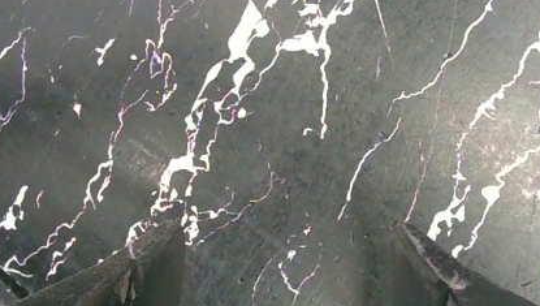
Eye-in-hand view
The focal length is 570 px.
shallower of the point at (228, 54) and the point at (474, 238) ... the point at (474, 238)
farther item, the point at (484, 195) vs the point at (270, 160) ... the point at (270, 160)
estimated depth of the point at (478, 172) ... 237 millimeters
estimated depth of the point at (242, 275) ... 270 millimeters
measured depth of the point at (86, 106) ... 317 millimeters
